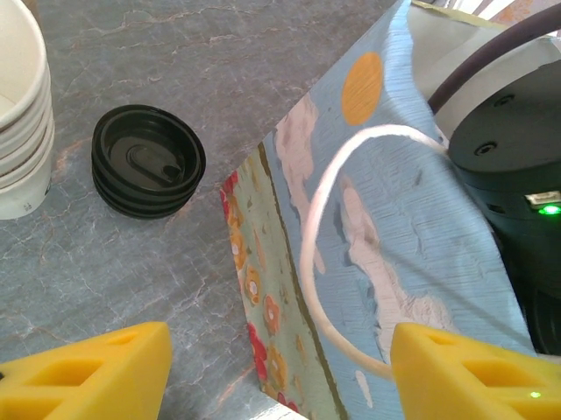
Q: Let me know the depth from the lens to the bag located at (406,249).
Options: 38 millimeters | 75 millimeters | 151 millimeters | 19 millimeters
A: 151 millimeters
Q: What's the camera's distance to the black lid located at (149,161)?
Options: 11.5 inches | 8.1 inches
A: 11.5 inches
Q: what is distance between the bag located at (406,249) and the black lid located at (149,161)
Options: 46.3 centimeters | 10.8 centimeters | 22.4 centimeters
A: 22.4 centimeters
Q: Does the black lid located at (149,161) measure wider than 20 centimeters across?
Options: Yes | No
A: No
